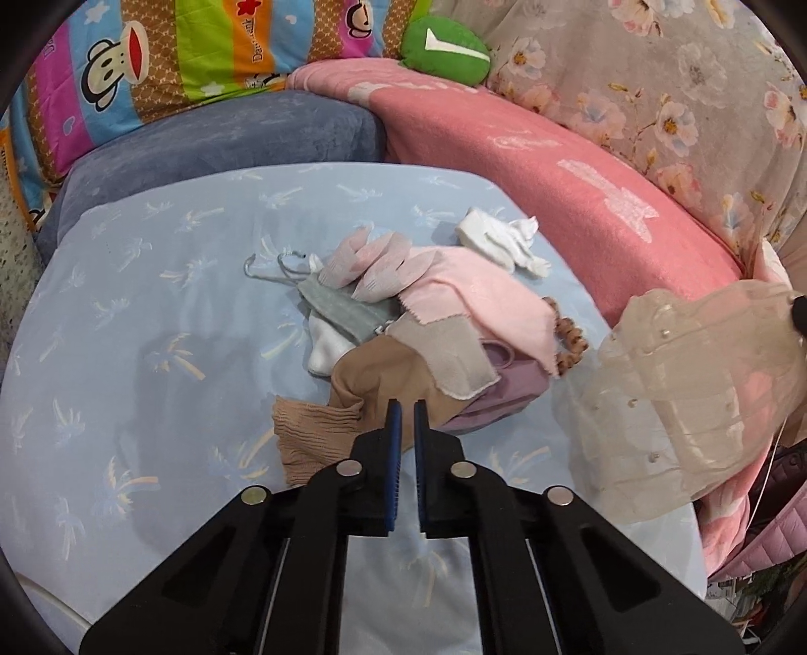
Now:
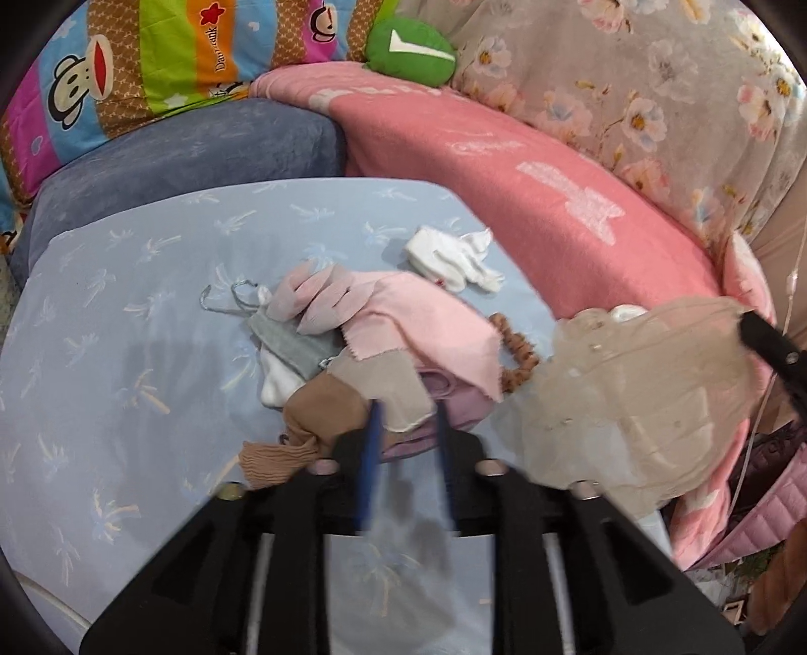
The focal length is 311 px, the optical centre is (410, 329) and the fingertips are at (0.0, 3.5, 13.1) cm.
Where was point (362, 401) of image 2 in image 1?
[424, 364]
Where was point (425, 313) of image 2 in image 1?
[485, 285]
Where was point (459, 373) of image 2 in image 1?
[520, 345]
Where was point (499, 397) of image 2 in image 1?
[556, 373]
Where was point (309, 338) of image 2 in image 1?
[365, 305]
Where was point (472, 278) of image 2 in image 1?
[521, 263]
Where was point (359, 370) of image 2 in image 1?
[421, 334]
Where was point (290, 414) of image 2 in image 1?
[339, 375]
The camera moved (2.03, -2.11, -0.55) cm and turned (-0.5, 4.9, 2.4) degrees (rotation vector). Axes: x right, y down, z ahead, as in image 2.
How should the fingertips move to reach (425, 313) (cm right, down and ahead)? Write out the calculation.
Same point in image 1: (485, 285)
Lens distortion: small
Without the rotation = (485, 285) rotated by (0.5, -4.9, -2.4) degrees = (456, 280)
Shift in y = 280 - 313 = -33 px
Pixels from centre = 280 - 329 = -49 px
Depth = (focal length * move down - pixels from centre * move ahead) / shift = (311 * (-2.11) - (-49) * (-0.55)) / (-33) = (-656.21 - 26.95) / (-33) = -683.16 / (-33) = 20.7 cm
Right of the camera = (x - centre x) * depth / focal length = (425 - 410) * 20.7 / 311 = 1.0 cm
Down from the camera = (y - centre y) * depth / focal length = (313 - 329) * 20.7 / 311 = -1.1 cm
From the fingertips = (right, down, depth) - fingertips = (1.0, -1.1, 20.7) - (0.0, 3.5, 13.1) = (1.0, -4.6, 7.6) cm
Between the fingers? no
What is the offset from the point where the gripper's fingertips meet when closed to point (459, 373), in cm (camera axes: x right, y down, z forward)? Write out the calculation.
Same point in image 1: (520, 345)
Lens distortion: small
Without the rotation = (520, 345) rotated by (0.5, -4.9, -2.4) degrees = (491, 338)
Shift in y = 338 - 373 = -35 px
Pixels from centre = 338 - 329 = 9 px
Depth = (focal length * move down - pixels from centre * move ahead) / shift = (311 * (-2.11) - 9 * (-0.55)) / (-35) = (-656.21 - (-4.95)) / (-35) = -651.26 / (-35) = 18.6 cm
Right of the camera = (x - centre x) * depth / focal length = (459 - 410) * 18.6 / 311 = 2.9 cm
Down from the camera = (y - centre y) * depth / focal length = (373 - 329) * 18.6 / 311 = 2.6 cm
From the fingertips = (right, down, depth) - fingertips = (2.9, 2.6, 18.6) - (0.0, 3.5, 13.1) = (2.9, -0.9, 5.5) cm
Between the fingers? no
